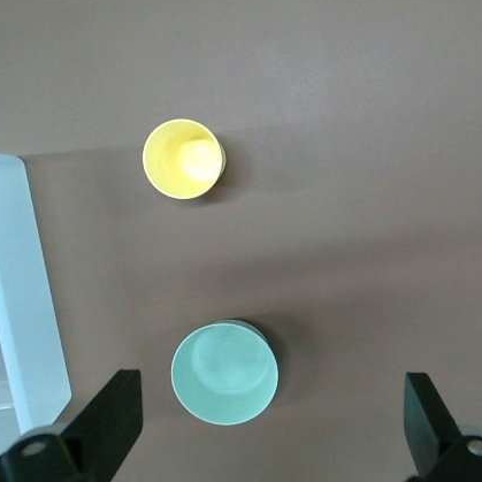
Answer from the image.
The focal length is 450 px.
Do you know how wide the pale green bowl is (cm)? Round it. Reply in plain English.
Looks like 12 cm.
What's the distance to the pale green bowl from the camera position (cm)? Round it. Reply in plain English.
It's about 54 cm away.
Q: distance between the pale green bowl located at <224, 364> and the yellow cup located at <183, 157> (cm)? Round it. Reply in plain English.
Roughly 25 cm in a straight line.
